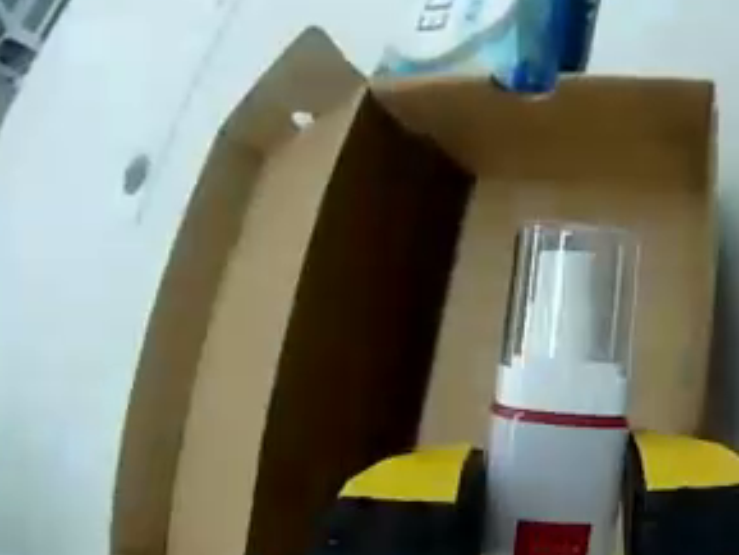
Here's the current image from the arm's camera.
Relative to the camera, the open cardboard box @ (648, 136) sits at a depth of 202 millimeters.
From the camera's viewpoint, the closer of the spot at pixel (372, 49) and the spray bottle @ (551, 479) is the spray bottle @ (551, 479).
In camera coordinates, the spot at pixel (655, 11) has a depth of 273 millimeters.
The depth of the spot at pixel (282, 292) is 231 millimeters.
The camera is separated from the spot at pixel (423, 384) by 275 millimeters.
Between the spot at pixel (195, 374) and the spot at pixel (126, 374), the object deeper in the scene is the spot at pixel (126, 374).
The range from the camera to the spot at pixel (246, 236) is 353 millimeters.
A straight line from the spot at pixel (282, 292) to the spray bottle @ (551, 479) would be 155 millimeters long.
